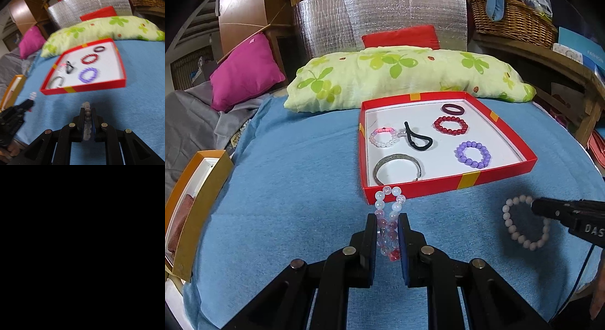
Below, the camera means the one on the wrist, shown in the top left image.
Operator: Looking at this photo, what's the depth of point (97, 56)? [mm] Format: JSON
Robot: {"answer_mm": 271}
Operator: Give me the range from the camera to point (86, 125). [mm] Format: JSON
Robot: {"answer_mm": 111}
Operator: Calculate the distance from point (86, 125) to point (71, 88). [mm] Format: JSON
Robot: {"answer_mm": 104}
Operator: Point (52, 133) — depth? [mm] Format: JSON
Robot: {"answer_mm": 63}
